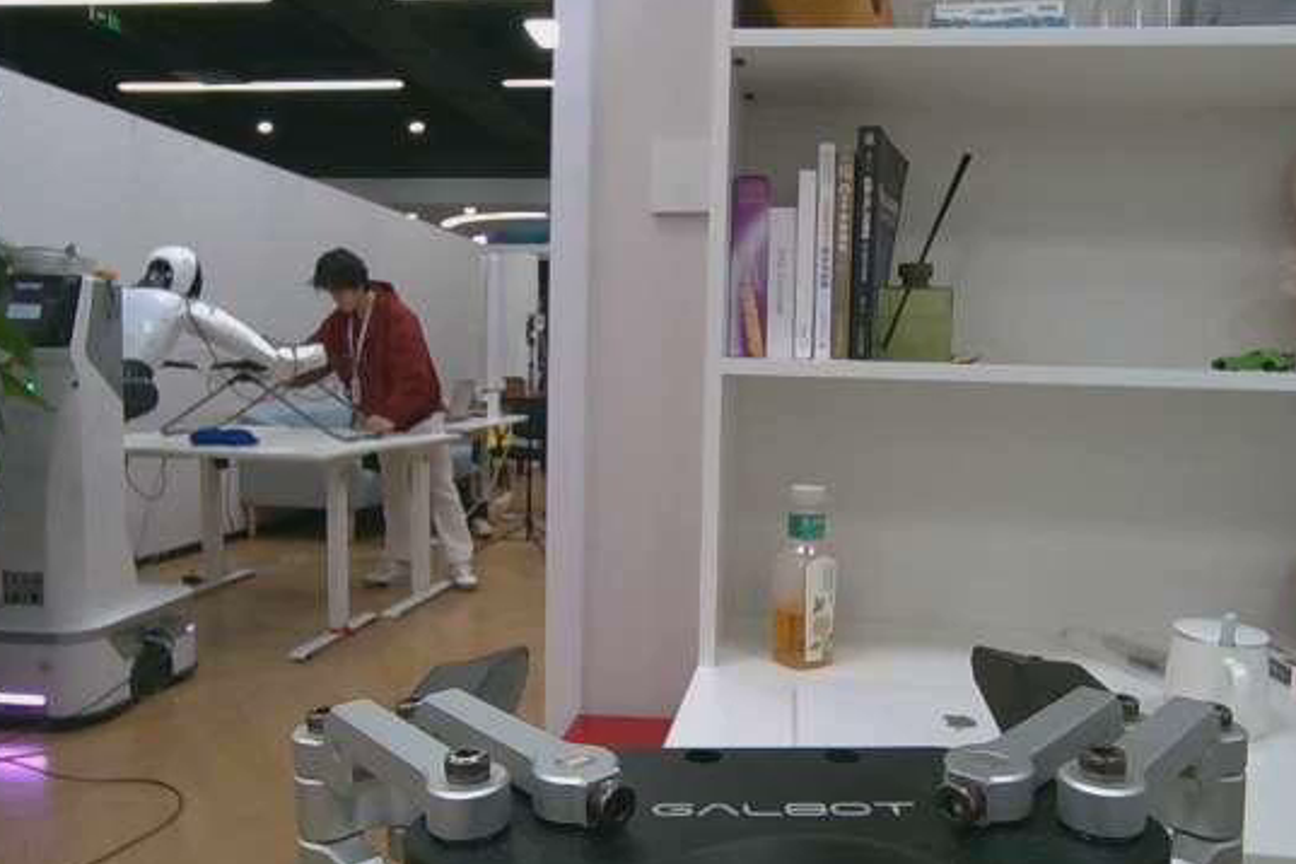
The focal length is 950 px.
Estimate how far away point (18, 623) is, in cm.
263.9
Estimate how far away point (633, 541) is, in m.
1.32
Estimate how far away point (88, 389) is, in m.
2.64
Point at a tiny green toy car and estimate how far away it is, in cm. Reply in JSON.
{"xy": [1261, 360], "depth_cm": 101.7}
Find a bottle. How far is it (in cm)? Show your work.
Location: (804, 565)
Opposite edges: (804, 486), (804, 667)
Size in the image = 667 - 486 = 181 px
Actual size: about 20.0 cm
Distance = focal length * actual size / size in the image = 950 * 20.0 / 181 = 105.0 cm
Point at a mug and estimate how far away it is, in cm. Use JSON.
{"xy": [1217, 662], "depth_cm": 87.8}
